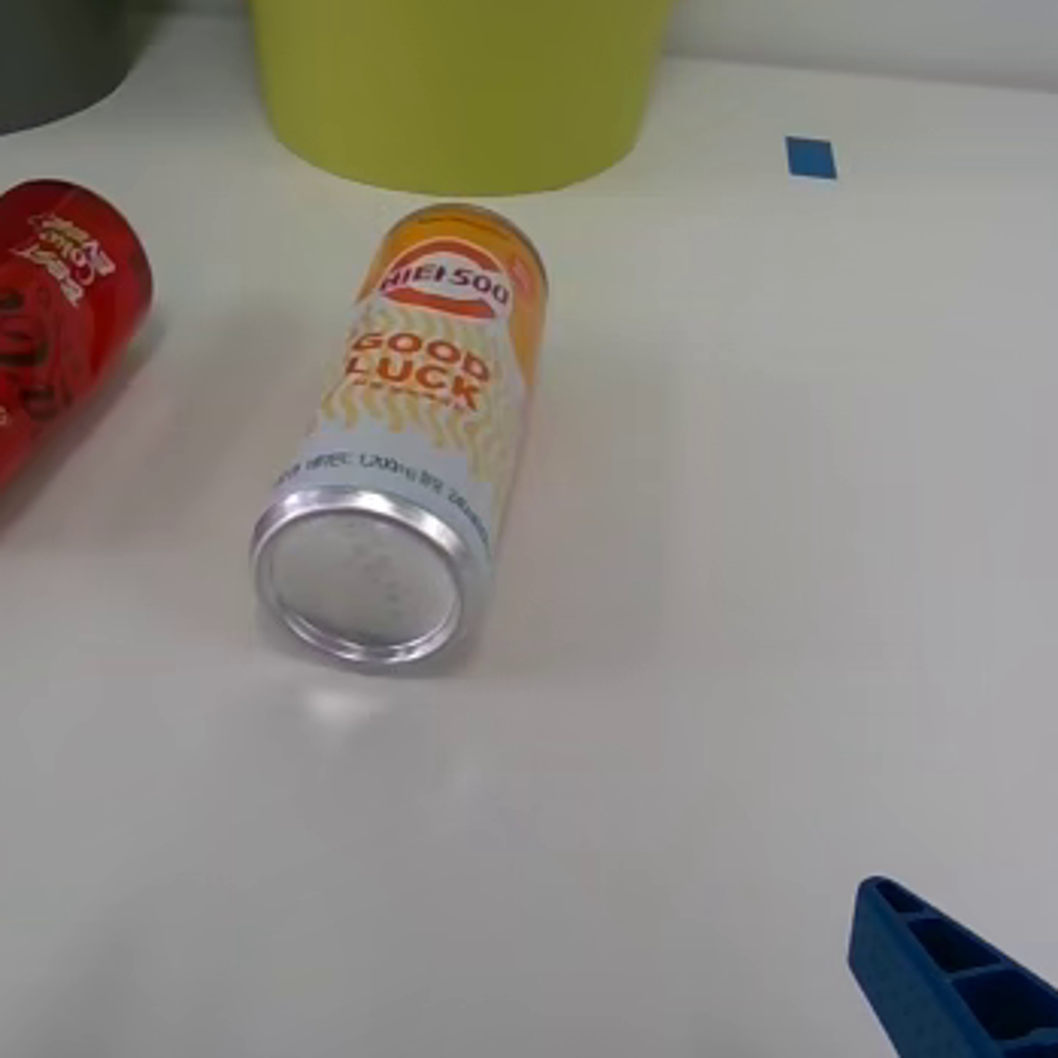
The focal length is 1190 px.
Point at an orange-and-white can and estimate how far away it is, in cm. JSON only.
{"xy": [401, 495], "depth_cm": 24.0}
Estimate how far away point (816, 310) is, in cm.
40.1
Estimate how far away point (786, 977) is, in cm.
22.2
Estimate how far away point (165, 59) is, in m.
0.54
